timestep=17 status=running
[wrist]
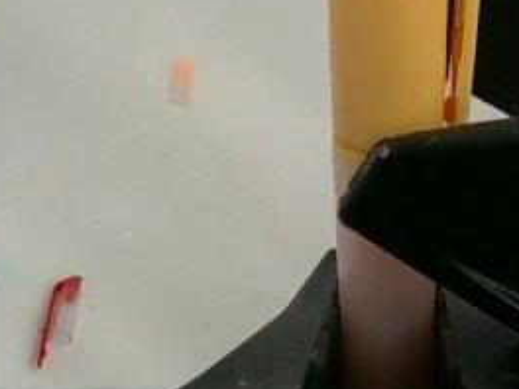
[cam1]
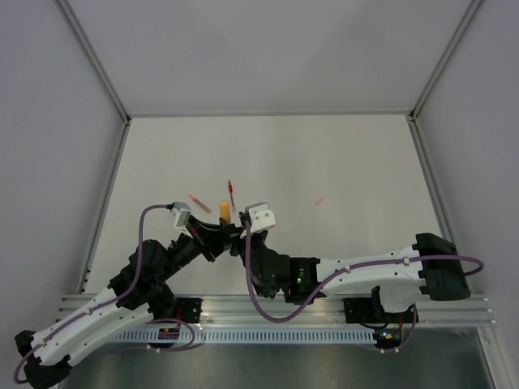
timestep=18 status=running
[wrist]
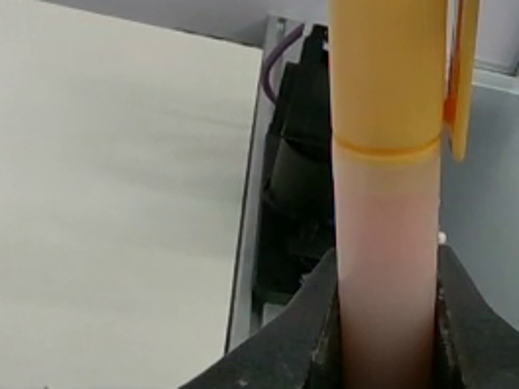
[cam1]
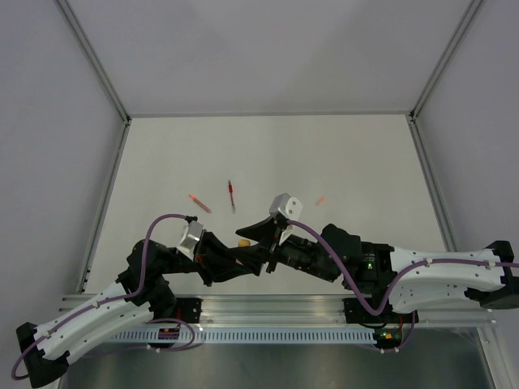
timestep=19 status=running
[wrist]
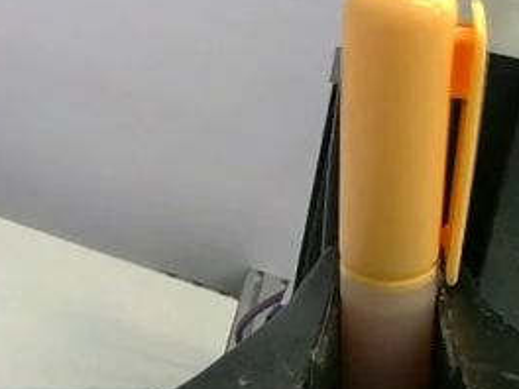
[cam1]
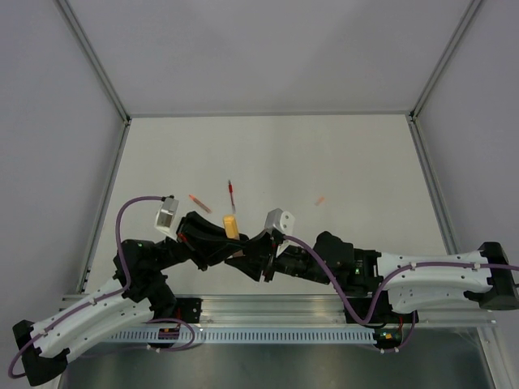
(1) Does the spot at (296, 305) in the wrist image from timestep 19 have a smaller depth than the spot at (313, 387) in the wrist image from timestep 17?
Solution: Nope.
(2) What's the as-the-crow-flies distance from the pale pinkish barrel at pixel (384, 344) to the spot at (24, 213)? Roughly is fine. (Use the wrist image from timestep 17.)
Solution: 346 millimeters.
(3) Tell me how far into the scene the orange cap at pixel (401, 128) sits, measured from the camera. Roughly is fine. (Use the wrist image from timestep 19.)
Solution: 91 millimeters.
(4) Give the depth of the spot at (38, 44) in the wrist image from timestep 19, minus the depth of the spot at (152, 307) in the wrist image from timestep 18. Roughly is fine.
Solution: 324 millimeters.
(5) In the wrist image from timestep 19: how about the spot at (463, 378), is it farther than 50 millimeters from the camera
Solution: Yep.
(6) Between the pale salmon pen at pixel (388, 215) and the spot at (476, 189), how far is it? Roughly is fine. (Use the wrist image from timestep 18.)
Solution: 585 millimeters.
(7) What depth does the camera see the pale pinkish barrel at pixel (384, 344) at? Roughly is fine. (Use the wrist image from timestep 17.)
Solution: 108 millimeters.
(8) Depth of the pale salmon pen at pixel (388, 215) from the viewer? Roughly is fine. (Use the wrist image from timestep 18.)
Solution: 97 millimeters.
